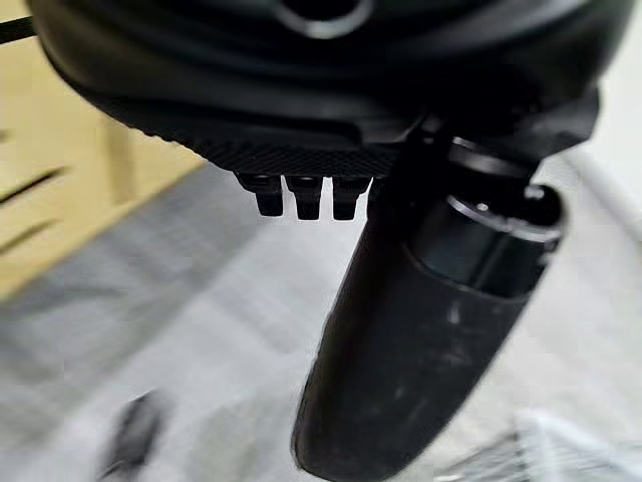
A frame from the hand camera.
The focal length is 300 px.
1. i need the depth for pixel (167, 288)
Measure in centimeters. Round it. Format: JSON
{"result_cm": 63}
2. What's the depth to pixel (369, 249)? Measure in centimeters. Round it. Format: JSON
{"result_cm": 6}
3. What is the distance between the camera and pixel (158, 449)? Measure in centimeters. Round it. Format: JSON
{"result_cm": 53}
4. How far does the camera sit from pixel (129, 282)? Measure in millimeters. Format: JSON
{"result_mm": 599}
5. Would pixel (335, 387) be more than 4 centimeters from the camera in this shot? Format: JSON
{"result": true}
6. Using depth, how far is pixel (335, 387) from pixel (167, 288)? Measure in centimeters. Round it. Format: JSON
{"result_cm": 66}
